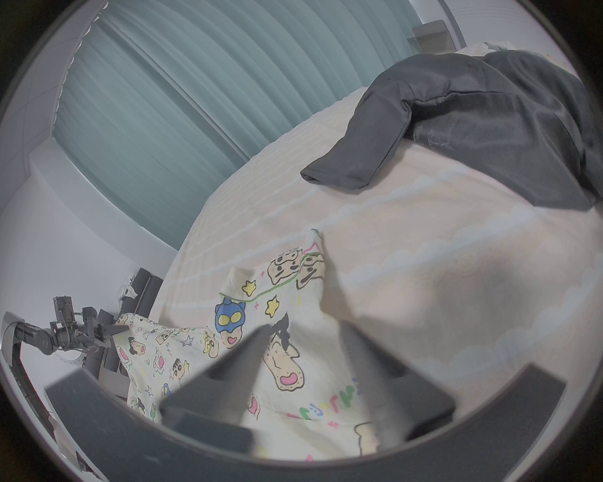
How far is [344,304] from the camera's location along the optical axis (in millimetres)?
118

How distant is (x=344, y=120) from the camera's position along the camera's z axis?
1.262ft

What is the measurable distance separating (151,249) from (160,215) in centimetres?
46.5

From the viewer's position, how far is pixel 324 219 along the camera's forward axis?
7.49 inches

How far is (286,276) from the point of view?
0.169 m

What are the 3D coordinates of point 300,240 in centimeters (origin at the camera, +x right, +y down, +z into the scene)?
(-0.1, 0.0, 19.5)

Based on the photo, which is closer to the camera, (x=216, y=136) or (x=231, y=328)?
(x=231, y=328)

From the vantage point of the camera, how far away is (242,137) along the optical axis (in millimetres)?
1030

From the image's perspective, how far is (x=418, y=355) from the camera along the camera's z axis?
0.070 metres

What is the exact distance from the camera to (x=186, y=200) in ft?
4.645

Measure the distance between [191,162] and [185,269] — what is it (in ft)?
3.855

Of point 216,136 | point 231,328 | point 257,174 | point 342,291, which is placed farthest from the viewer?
point 216,136

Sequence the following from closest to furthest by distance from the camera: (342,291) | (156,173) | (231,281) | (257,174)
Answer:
1. (342,291)
2. (231,281)
3. (257,174)
4. (156,173)

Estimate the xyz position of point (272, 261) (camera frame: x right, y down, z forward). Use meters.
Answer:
(-0.034, 0.025, 0.198)

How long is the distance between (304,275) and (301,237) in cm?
6.1

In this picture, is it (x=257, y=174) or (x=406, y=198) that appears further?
(x=257, y=174)

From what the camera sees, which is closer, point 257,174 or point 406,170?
point 406,170

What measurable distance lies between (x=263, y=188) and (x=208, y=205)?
656 mm

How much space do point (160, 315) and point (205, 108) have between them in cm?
127.5

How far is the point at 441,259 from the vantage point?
0.301ft

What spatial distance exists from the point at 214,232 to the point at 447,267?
51.3cm

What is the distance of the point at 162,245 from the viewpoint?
5.625 ft

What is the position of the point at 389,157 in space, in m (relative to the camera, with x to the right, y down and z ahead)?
(0.101, -0.095, 0.159)
